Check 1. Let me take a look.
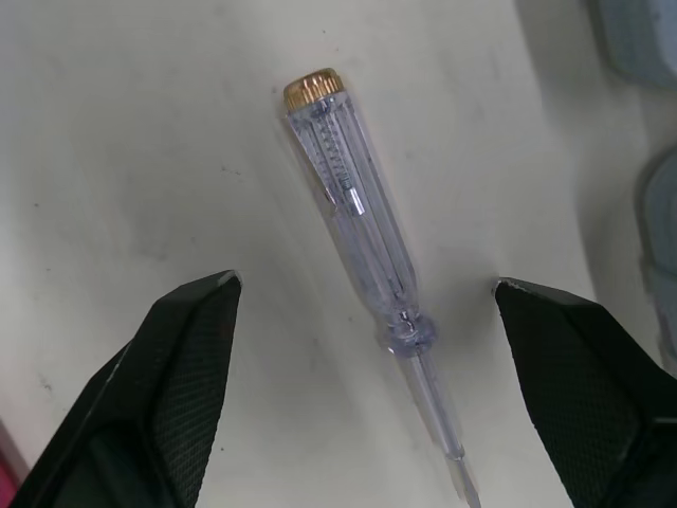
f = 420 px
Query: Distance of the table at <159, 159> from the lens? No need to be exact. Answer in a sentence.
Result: The camera sees the table at <159, 159> at a depth of 4in.
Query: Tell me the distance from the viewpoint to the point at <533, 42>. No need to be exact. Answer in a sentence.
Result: The distance from the camera to the point at <533, 42> is 3in.
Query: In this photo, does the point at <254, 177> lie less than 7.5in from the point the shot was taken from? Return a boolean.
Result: True
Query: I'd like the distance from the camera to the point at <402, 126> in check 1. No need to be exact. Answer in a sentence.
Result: The z-distance from the camera to the point at <402, 126> in check 1 is 4in.
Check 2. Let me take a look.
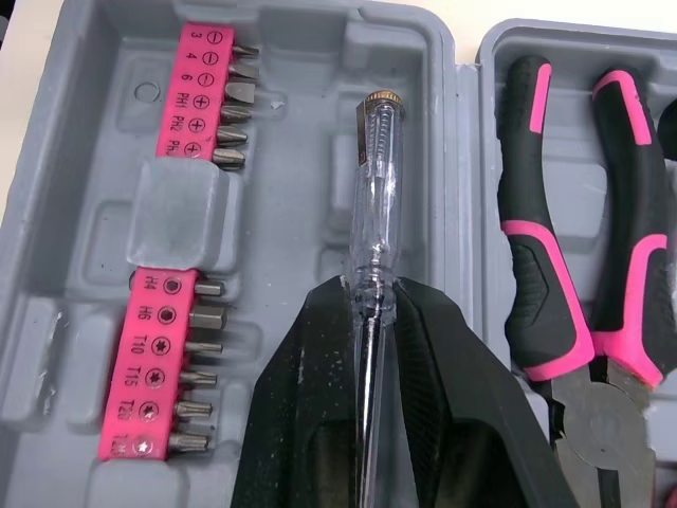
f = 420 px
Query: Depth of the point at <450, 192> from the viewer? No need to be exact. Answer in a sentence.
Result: The point at <450, 192> is at a depth of 5in.
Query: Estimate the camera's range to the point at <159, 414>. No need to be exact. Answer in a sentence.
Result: The camera is separated from the point at <159, 414> by 4in.
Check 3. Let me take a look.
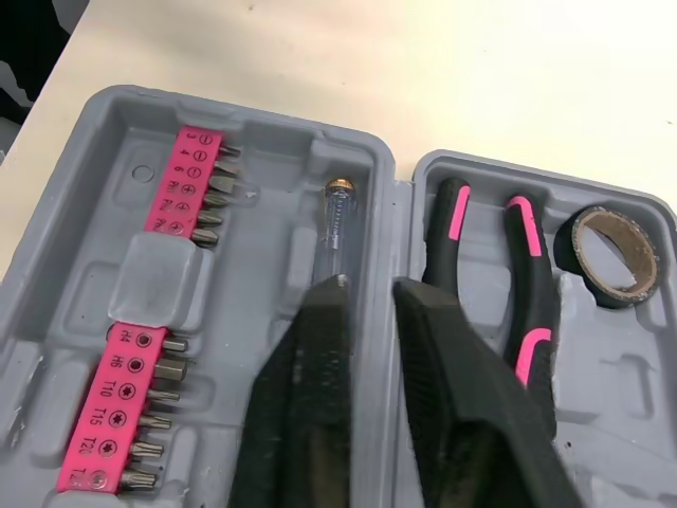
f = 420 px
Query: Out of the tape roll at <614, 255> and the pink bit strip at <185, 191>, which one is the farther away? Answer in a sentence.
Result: Of the tape roll at <614, 255> and the pink bit strip at <185, 191>, the more remote from the camera is the tape roll.
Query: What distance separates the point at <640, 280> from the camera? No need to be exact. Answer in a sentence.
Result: The camera is separated from the point at <640, 280> by 7in.
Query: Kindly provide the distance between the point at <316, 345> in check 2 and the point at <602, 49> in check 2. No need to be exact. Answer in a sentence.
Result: Measured point to point, the point at <316, 345> in check 2 and the point at <602, 49> in check 2 are 5in apart.
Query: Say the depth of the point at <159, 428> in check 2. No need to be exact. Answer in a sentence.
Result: Along the camera's viewing axis, the point at <159, 428> in check 2 is 4in out.
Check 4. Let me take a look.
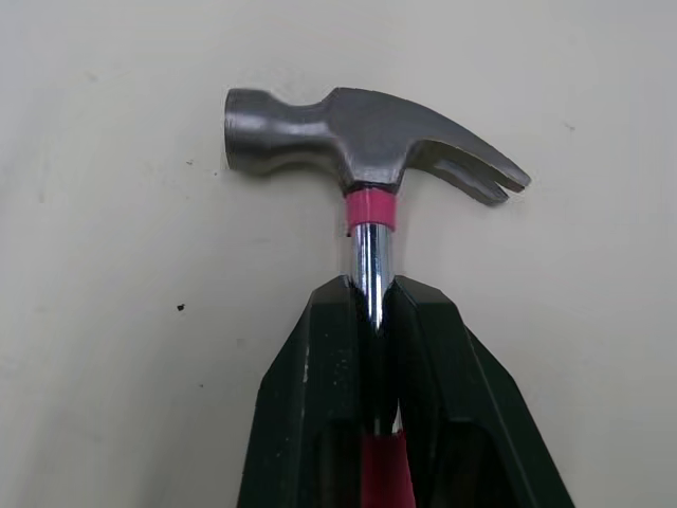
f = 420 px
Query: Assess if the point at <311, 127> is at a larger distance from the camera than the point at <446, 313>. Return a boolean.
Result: True
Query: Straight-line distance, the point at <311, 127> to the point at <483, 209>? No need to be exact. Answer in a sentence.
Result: The straight-line distance between the point at <311, 127> and the point at <483, 209> is 2in.
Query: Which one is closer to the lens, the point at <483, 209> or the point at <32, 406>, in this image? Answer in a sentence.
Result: Looking at the point at <483, 209> and the point at <32, 406>, the camera sits closer to the point at <32, 406>.
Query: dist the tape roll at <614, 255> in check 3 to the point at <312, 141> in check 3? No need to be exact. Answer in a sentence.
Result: The segment joining the tape roll at <614, 255> in check 3 and the point at <312, 141> in check 3 has a length of 5in.
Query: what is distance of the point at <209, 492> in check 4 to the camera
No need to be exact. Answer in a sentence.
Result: The point at <209, 492> in check 4 appears at a camera distance of 3in.
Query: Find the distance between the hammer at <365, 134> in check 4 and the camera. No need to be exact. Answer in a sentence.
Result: The camera is separated from the hammer at <365, 134> in check 4 by 4in.
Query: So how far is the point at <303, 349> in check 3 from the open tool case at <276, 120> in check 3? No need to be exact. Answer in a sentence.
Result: From the point at <303, 349> in check 3 to the open tool case at <276, 120> in check 3 it is 5in.
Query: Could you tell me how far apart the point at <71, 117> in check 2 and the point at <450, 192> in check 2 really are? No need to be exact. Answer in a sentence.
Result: Taking depth into account, the point at <71, 117> in check 2 and the point at <450, 192> in check 2 are 4in apart.
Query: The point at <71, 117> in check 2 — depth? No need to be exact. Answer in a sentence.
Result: Seen from the camera, the point at <71, 117> in check 2 lies at a depth of 5in.
